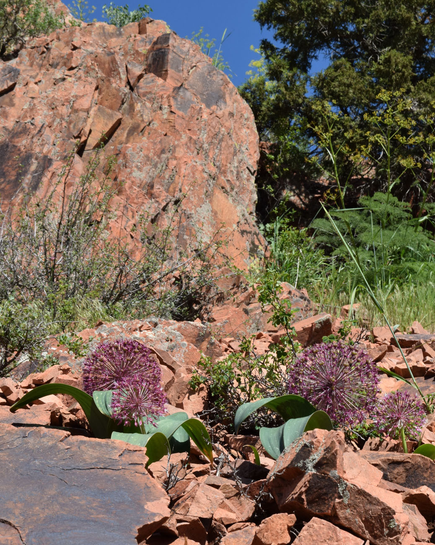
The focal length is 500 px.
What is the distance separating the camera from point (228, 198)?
7074 millimetres

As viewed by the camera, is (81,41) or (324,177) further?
(324,177)

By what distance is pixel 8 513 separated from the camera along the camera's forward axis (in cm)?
144

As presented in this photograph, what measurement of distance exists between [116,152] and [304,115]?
5262 millimetres

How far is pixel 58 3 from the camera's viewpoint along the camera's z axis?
1716cm

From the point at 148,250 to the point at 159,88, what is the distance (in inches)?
109

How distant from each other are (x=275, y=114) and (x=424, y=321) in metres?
6.32

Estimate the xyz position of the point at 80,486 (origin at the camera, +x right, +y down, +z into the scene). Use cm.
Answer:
(-43, 68, 158)

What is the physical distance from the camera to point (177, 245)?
6277 millimetres

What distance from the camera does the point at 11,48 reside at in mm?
8602

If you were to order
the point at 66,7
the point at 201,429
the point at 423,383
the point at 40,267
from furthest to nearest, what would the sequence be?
1. the point at 66,7
2. the point at 40,267
3. the point at 423,383
4. the point at 201,429

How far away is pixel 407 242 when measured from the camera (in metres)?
7.25

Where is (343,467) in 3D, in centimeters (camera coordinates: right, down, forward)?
(44, 68, 176)

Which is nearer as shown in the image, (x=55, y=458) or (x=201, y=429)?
(x=55, y=458)

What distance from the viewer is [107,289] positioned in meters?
5.58

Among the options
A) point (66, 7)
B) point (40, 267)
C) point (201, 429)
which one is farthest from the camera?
point (66, 7)

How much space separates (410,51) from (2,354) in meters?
10.3

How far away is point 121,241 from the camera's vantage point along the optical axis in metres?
6.14

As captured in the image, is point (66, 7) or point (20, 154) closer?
point (20, 154)

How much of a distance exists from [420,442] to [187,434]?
124cm

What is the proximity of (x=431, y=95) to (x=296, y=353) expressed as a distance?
26.6 ft

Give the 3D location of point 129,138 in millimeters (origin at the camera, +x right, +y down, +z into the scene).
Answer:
(-1207, -1847, 6863)

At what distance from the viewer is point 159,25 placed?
809 centimetres
